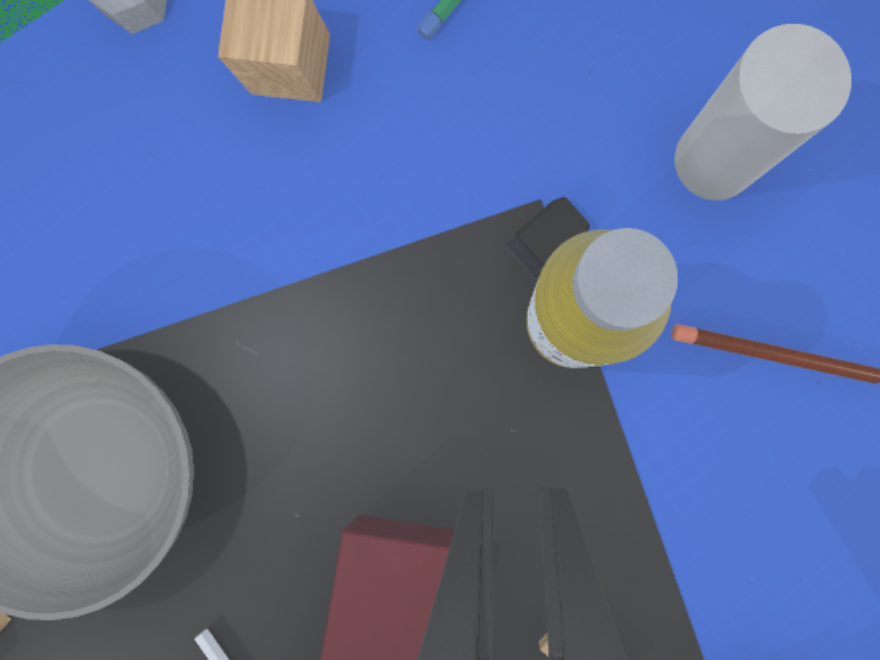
Sideways adjustment for the bowl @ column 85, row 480?
216mm left
The cube @ column 275, row 40: left or right of the hand?
left
Am I to the right of the block @ column 377, row 620, meaning I should slide left? Yes or no?
yes
Teleop here — fingers closer to the bottle or the plug?
the bottle
Looking at the image, does point column 341, row 391 sit to the right of the end effector? Yes or no?
no
